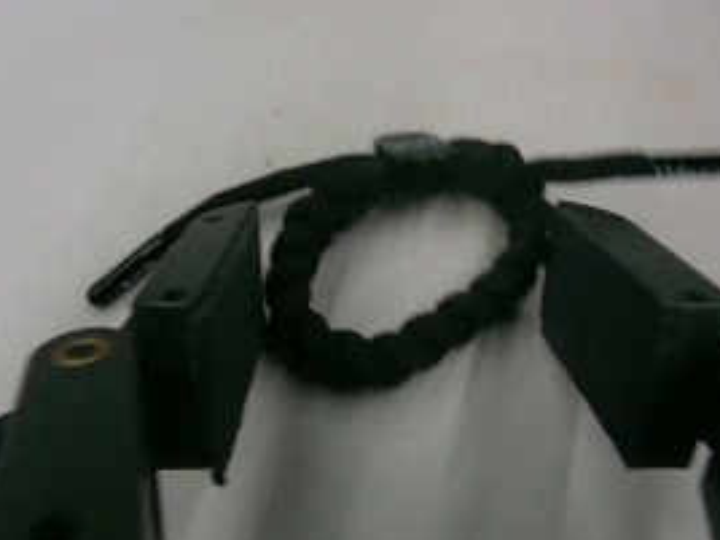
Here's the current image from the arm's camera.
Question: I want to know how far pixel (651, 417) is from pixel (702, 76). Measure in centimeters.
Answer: 10.1

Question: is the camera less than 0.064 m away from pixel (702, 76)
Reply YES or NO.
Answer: NO

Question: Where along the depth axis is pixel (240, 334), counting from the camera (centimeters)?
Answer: 8.1

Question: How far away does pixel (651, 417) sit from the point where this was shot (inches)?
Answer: 2.7

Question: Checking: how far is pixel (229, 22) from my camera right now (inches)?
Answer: 5.7

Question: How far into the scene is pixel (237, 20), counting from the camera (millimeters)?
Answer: 144

